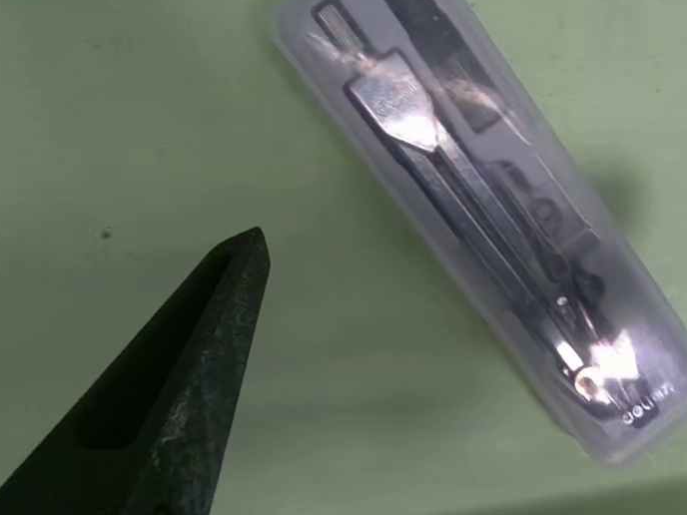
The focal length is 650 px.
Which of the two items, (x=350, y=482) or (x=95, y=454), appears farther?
(x=350, y=482)

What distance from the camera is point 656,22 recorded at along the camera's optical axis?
0.467ft

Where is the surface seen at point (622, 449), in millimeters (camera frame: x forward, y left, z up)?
(151, -70, -48)

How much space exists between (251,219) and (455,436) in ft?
0.24

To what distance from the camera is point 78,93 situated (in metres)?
0.15

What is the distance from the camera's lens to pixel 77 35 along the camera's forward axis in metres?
0.15

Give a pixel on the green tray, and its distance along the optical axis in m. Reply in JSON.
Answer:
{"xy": [16, 108], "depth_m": 0.149}

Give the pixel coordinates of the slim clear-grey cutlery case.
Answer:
(487, 194)

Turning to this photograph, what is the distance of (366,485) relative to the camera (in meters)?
0.16

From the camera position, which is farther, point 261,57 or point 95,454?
point 261,57

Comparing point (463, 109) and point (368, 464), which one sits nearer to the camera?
point (463, 109)

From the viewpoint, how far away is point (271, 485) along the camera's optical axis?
6.42 inches

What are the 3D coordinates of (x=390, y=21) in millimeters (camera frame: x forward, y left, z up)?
(132, -10, 48)

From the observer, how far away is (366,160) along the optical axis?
139mm

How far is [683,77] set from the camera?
5.68 inches

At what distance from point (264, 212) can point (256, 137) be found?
17 mm

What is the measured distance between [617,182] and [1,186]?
0.14 metres

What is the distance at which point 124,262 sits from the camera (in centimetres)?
15.4

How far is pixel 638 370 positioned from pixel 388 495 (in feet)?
0.23
